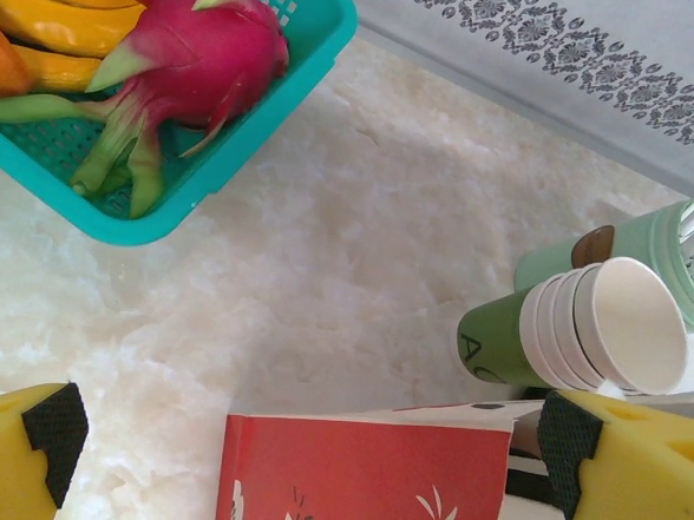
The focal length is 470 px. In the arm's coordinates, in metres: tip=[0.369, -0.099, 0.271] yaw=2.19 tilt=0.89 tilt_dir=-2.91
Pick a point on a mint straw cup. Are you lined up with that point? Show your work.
Mint straw cup: pixel (648, 237)
Where the gripper would land if lowered straight down: (151, 406)
Offset right in the image ≈ 0.339 m
Offset up in the image ≈ 0.126 m
Image right, in the arm's axes = (cos(yaw), sin(yaw)) = (cos(2.19), sin(2.19)) = (-0.580, 0.814)
Image up, in the arm's axes = (-sin(yaw), cos(yaw)) = (-0.814, -0.580)
Move = offset right × image right + offset up × image up = 0.339 × (-0.580, 0.814) + 0.126 × (-0.814, -0.580) = (-0.299, 0.203) m
Goal = tip + move = (0.369, -0.099) + (-0.299, 0.203) = (0.070, 0.104) m
Distance to move = √((-0.299)² + 0.203²) = 0.361 m
Lined up (within 0.02 m)? 0.361 ≥ 0.02, so no
